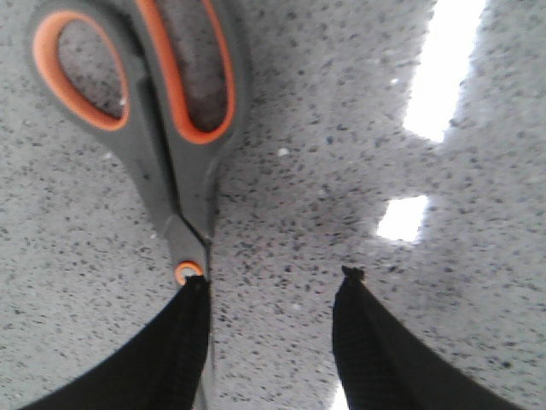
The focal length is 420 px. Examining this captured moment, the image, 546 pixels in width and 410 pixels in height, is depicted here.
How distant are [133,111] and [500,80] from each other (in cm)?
12.5

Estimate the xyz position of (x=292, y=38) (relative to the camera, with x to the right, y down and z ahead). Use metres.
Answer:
(0.006, -0.051, 0.145)

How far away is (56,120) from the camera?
0.168 metres

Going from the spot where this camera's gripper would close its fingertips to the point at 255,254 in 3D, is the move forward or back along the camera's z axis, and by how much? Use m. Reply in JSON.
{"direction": "forward", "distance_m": 0.055}

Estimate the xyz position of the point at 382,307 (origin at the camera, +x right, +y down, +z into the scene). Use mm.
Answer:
(25, 28, 97)

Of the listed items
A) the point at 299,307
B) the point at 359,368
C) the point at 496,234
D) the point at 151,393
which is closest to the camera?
the point at 151,393

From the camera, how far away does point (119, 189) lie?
17.2 centimetres

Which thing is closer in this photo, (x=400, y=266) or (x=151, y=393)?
(x=151, y=393)

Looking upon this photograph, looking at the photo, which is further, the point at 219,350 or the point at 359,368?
the point at 219,350

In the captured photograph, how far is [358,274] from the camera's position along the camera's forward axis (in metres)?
0.167

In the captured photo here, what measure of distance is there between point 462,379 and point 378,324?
0.78 inches

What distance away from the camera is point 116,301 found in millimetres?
188

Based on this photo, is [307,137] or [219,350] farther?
[219,350]

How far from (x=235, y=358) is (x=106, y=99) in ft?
0.399

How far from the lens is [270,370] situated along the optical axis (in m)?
0.186

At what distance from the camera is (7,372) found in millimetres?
211

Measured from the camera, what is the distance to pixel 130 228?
177 mm

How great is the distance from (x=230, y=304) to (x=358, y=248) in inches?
2.36

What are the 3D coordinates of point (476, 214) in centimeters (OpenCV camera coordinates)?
(7.3, 1.0, 15.3)

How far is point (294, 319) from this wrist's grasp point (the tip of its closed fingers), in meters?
0.065

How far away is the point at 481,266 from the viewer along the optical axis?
6.23 inches

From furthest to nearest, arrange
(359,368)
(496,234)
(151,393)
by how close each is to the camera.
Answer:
1. (496,234)
2. (359,368)
3. (151,393)

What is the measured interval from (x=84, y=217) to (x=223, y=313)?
7.2 centimetres

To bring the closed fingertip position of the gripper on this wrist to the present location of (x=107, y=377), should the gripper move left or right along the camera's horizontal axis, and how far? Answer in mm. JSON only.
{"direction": "left", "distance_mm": 26}

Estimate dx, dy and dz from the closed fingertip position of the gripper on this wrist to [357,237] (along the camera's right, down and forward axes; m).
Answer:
(0.033, -0.014, 0.046)

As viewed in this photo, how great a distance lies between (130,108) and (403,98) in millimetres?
96

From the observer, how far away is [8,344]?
205mm
